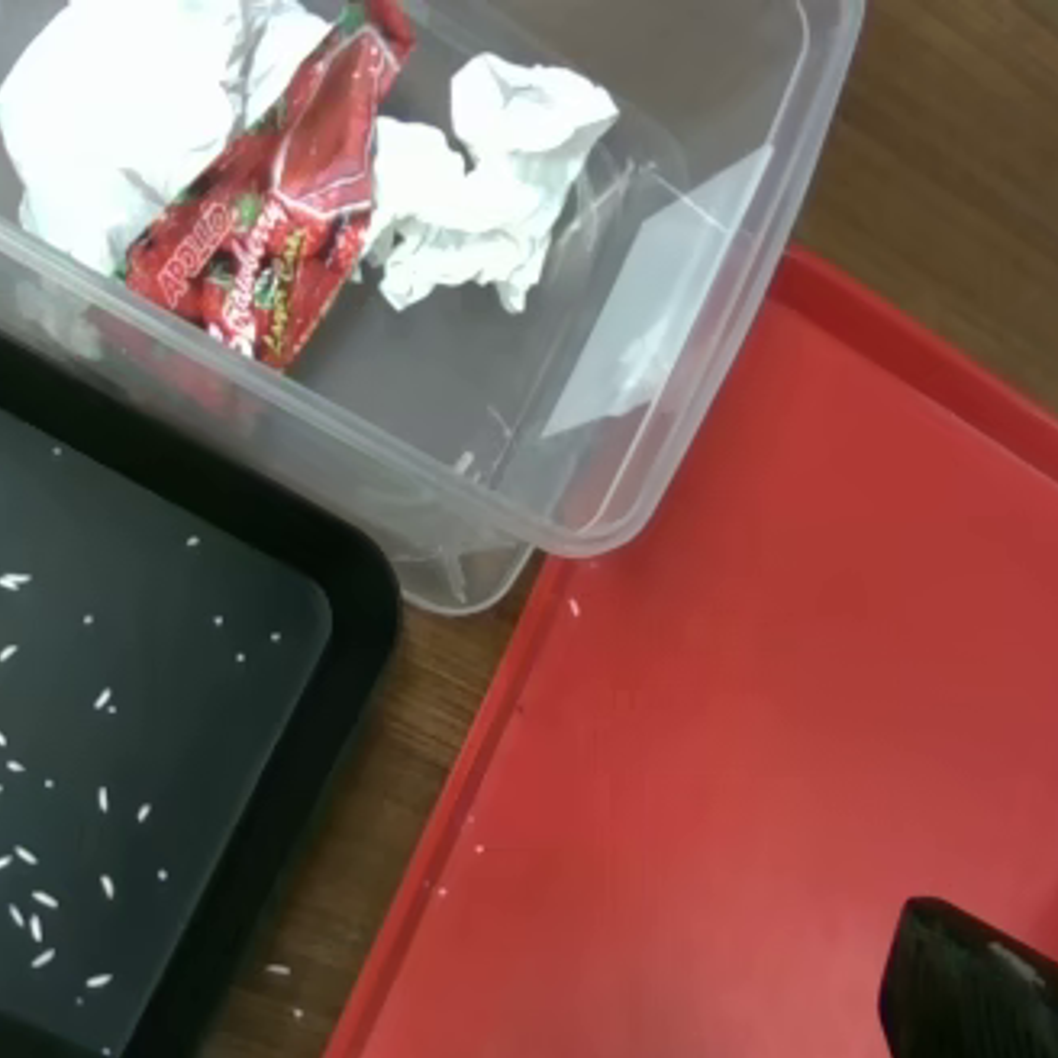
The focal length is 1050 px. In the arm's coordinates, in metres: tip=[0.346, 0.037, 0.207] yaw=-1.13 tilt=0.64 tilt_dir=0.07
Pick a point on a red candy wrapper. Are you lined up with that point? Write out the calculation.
Red candy wrapper: pixel (243, 259)
Where the gripper would land if lowered straight down: (189, 793)
Offset right in the picture ≈ 0.007 m
Offset up in the picture ≈ 0.151 m
Picture right, in the arm's axes = (cos(yaw), sin(yaw)) = (cos(-1.13), sin(-1.13)) = (0.427, -0.904)
Picture up, in the arm's axes = (-sin(yaw), cos(yaw)) = (0.904, 0.427)
Move = offset right · picture right + offset up · picture up = 0.007 · (0.427, -0.904) + 0.151 · (0.904, 0.427) = (0.139, 0.058) m
Target = tip + move = (0.346, 0.037) + (0.139, 0.058) = (0.485, 0.095) m
Length of the move = √(0.139² + 0.058²) = 0.151 m
Lined up (within 0.02 m)? 0.151 ≥ 0.02, so no
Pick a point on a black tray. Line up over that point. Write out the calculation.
Black tray: pixel (208, 601)
Where the gripper would land if lowered straight down: (189, 793)
Offset right in the picture ≈ 0.003 m
Offset up in the picture ≈ 0.056 m
Picture right, in the arm's axes = (cos(yaw), sin(yaw)) = (cos(-1.13), sin(-1.13)) = (0.427, -0.904)
Picture up, in the arm's axes = (-sin(yaw), cos(yaw)) = (0.904, 0.427)
Move = offset right · picture right + offset up · picture up = 0.003 · (0.427, -0.904) + 0.056 · (0.904, 0.427) = (0.052, 0.021) m
Target = tip + move = (0.346, 0.037) + (0.052, 0.021) = (0.398, 0.058) m
Length of the move = √(0.052² + 0.021²) = 0.056 m
Lined up already (within 0.02 m)? 0.056 ≥ 0.02, so no
